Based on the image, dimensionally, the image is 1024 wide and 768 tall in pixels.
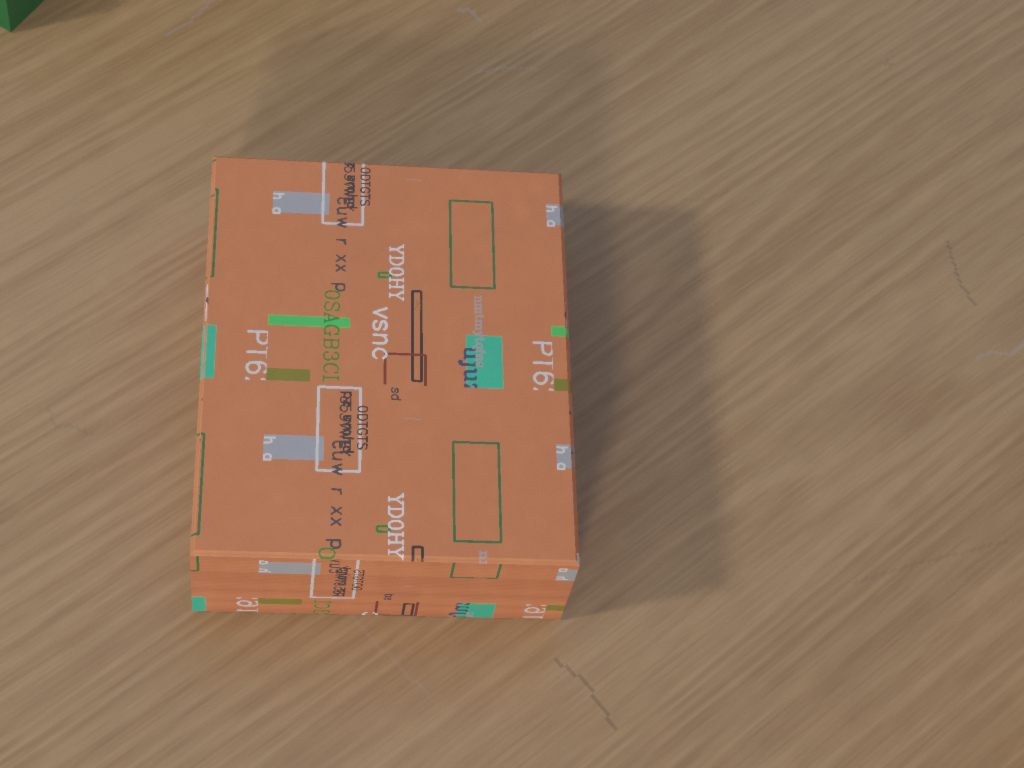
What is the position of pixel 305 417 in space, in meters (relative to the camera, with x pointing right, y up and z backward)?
(-0.038, -0.006, -0.372)

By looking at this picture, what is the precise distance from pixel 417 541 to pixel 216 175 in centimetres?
8.7

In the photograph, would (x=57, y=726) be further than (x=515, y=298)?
No

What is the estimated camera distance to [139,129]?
43.1 cm

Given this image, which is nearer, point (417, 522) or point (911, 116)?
point (417, 522)

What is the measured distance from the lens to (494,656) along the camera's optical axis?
382 mm

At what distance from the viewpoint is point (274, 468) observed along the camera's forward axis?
14.40 inches

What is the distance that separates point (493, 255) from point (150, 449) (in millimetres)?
77

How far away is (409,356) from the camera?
1.249 ft

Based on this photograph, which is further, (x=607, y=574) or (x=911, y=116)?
(x=911, y=116)

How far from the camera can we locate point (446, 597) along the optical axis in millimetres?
376

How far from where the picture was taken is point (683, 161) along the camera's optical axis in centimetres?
44.5

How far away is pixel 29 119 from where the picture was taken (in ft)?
1.408

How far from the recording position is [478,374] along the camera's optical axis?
0.381 metres

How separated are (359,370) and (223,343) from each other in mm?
26

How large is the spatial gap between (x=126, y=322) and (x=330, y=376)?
0.181 feet

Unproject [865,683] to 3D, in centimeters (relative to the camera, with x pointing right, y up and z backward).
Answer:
(6.8, -5.8, -38.8)

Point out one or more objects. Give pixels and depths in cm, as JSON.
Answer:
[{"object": "box", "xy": [384, 393], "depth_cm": 37.6}]
